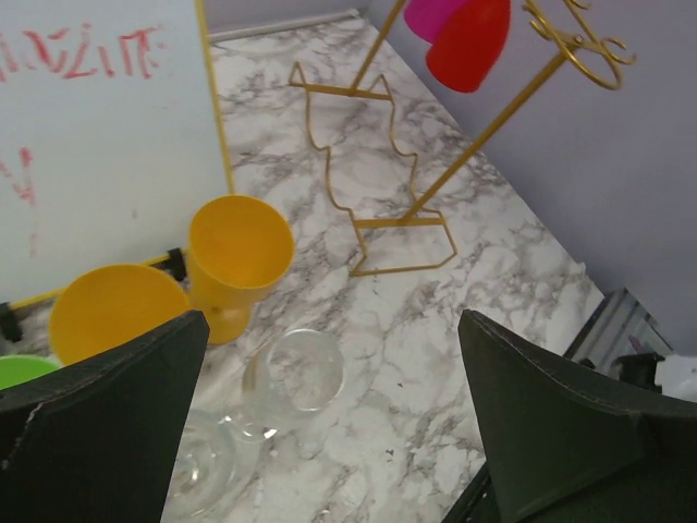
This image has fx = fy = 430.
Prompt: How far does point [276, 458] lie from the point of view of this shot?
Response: 430 mm.

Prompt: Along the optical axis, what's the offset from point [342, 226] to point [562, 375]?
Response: -507 mm.

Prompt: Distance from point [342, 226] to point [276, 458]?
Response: 306 mm.

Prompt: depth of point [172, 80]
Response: 385 mm.

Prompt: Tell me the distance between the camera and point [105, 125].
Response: 366 mm.

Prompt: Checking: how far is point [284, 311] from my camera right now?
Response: 505 mm.

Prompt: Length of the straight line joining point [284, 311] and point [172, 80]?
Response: 266 mm.

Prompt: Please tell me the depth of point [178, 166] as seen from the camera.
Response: 418 mm.

